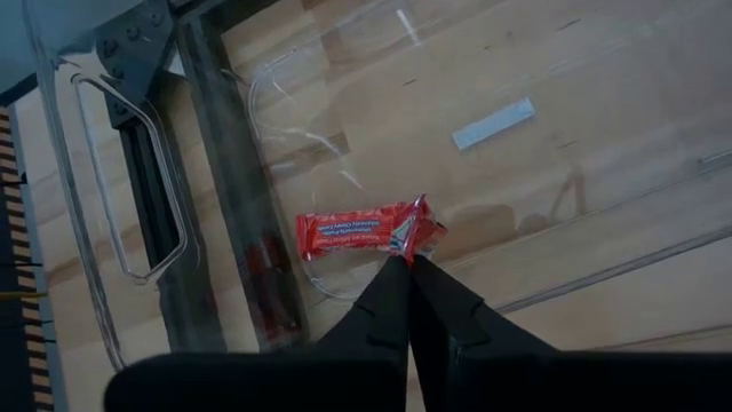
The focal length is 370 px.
Input: i need the depth for the long red wrapped candy bar at (357, 230)
[1] 10.0 centimetres
[2] 17.9 centimetres
Output: 2
Input: Does the point at (100, 203) lie farther from the camera than the point at (355, 197)?
[1] No
[2] Yes
Output: 2
Input: Give me the depth of the point at (694, 335).
[1] 4.8 centimetres
[2] 8.6 centimetres
[3] 2.7 centimetres
[4] 15.2 centimetres
Output: 4
Input: Judging from the image, how far is the long red wrapped candy bar at (357, 230) from the point at (100, 203)?
[1] 19.3 centimetres
[2] 10.8 centimetres
Output: 1
